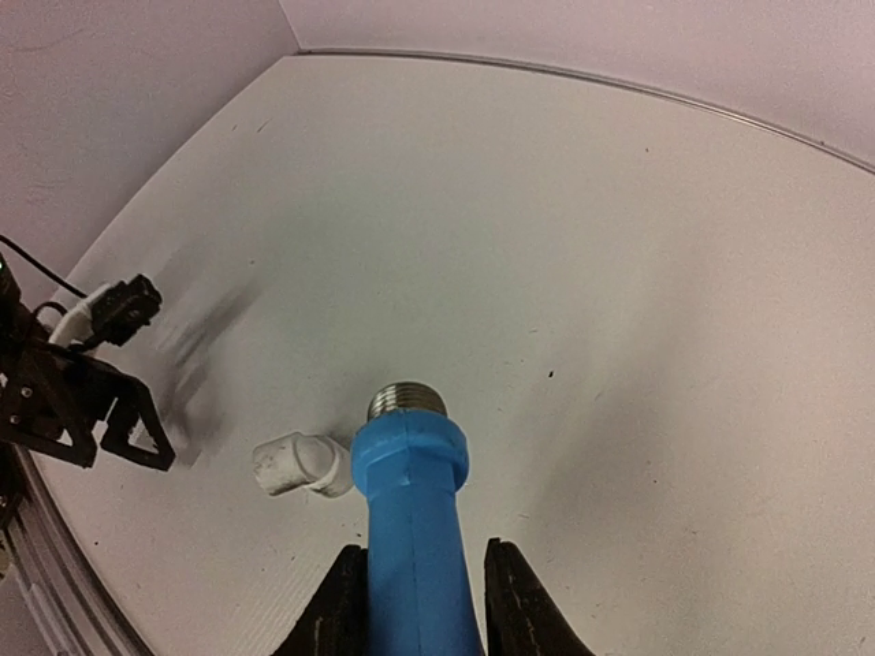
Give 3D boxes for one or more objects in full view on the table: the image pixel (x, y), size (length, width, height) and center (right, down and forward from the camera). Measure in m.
1. white PVC pipe elbow: [320, 465]; [0.054, 0.032, 0.051]; [-0.086, 0.093, 0.287] m

